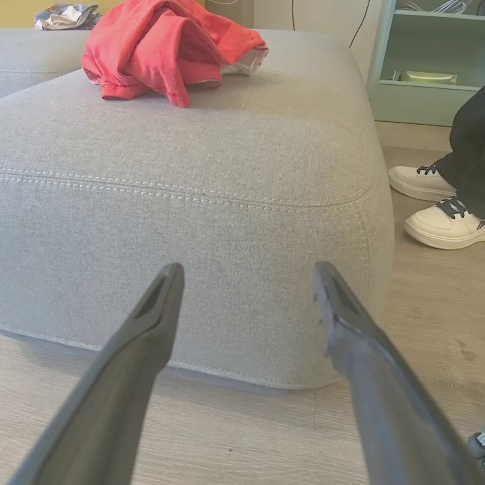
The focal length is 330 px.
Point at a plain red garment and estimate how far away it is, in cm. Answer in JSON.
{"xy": [166, 46], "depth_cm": 31.1}
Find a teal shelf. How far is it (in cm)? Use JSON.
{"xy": [422, 67], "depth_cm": 151.9}
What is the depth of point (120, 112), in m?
0.350
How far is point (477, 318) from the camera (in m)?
0.607
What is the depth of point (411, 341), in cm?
56.5
